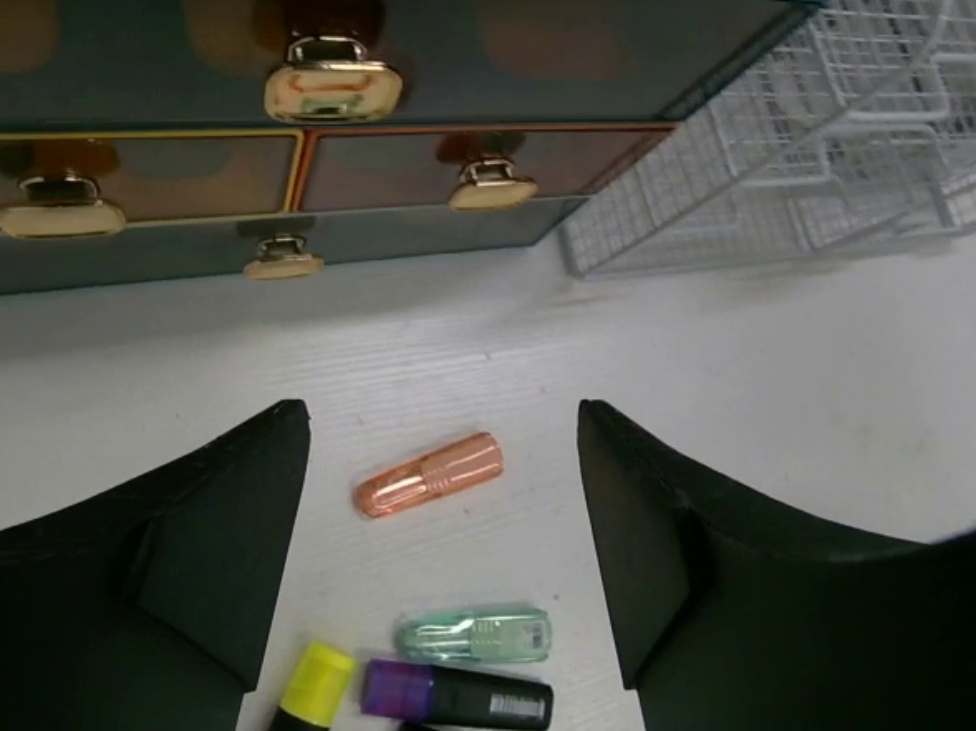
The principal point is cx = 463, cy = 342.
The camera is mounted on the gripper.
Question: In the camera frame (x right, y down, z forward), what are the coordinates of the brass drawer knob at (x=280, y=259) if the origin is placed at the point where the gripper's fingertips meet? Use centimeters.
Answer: [-8.2, -5.6, 16.3]

